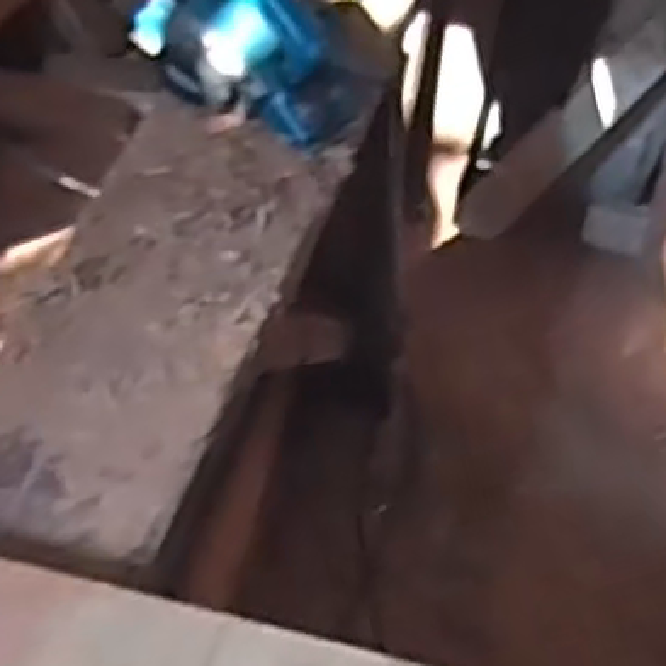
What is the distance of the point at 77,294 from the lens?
106.8cm

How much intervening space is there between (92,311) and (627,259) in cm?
127.1

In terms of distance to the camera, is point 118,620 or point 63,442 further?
point 63,442

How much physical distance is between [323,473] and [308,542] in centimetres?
11.9

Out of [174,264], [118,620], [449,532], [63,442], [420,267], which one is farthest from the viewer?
[420,267]

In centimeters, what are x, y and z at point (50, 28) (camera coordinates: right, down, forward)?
(-50.1, -54.2, 223.9)

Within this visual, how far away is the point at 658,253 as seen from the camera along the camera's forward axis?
2.08 m

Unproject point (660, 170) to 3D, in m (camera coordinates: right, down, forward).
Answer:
(0.555, -0.276, 2.078)

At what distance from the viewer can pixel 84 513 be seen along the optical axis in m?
0.93

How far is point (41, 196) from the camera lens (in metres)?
1.87

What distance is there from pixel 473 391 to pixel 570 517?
0.25 meters

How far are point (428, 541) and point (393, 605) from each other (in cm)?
11.2

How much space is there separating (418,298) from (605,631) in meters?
0.62

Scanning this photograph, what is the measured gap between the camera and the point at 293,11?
1165 millimetres

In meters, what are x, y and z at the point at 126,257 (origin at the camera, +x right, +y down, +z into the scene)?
(-0.180, -0.066, 1.099)

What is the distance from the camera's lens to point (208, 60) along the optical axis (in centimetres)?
119.5

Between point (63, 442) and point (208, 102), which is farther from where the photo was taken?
point (208, 102)

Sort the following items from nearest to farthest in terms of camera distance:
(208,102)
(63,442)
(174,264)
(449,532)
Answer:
(63,442), (174,264), (208,102), (449,532)

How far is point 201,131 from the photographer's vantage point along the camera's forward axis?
120.4cm

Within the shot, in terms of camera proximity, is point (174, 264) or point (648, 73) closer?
point (174, 264)

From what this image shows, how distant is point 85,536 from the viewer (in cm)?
91.8

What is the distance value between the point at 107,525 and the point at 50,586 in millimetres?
92

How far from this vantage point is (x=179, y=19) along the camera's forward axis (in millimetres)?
1242
